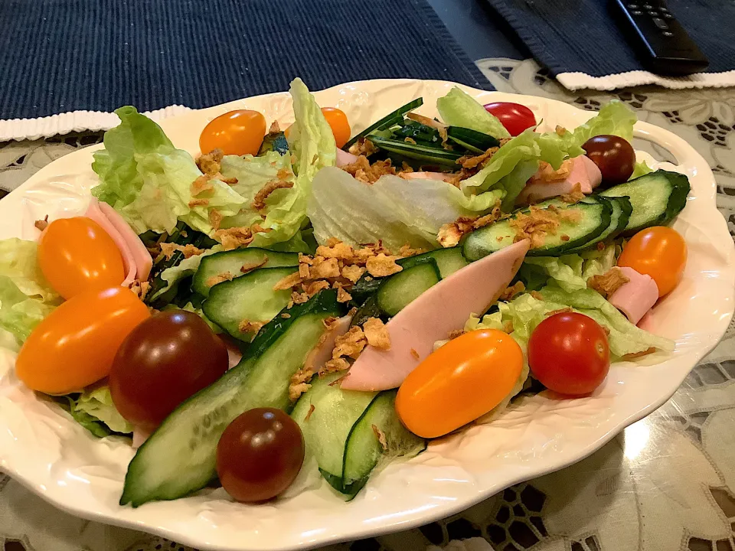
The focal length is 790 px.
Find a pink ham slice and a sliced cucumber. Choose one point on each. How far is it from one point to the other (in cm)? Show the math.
Pink ham slice: pixel (435, 319), depth ≈ 22.7 cm
Sliced cucumber: pixel (226, 402), depth ≈ 20.7 cm
Difference in the image plane ≈ 6.0 cm
Depth difference = 22.7 - 20.7 = 2.0 cm
Total distance = sqrt(difference in the image plane^2 + depth difference^2) = sqrt(6.0^2 + 2.0^2) = 6.3 cm
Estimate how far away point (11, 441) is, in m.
0.20
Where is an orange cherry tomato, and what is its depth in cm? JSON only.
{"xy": [78, 340], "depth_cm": 21.6}
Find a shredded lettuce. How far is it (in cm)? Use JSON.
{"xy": [579, 303], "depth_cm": 24.1}
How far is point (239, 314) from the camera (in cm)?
23.1
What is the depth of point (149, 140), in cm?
26.9
